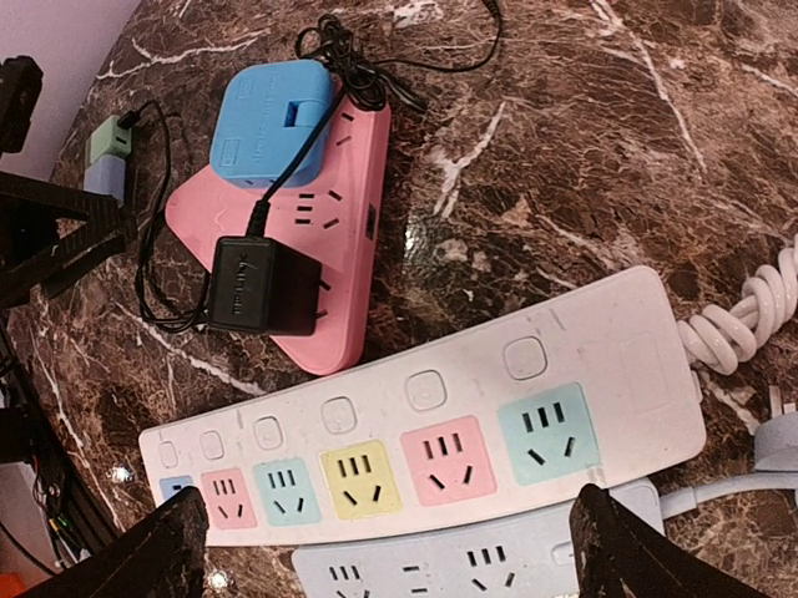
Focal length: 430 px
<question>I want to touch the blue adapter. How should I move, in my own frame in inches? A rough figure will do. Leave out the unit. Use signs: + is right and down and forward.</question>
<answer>[-2, -4, 6]</answer>
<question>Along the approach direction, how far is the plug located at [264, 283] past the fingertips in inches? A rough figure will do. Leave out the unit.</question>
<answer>3</answer>
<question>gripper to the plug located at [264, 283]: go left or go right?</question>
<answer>left</answer>
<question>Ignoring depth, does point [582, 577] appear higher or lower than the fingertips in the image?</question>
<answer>lower</answer>
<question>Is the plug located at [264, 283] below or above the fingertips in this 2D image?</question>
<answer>above</answer>
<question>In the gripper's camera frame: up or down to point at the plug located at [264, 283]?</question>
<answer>up</answer>
